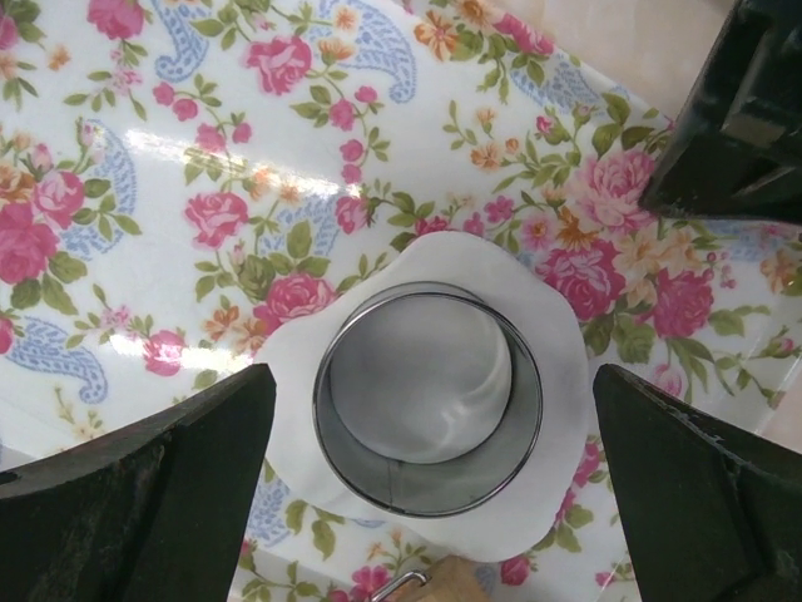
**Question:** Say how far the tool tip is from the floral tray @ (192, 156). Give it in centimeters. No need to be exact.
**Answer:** 11 cm

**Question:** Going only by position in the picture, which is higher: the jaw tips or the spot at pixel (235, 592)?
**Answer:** the jaw tips

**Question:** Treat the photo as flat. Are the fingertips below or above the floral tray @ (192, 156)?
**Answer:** below

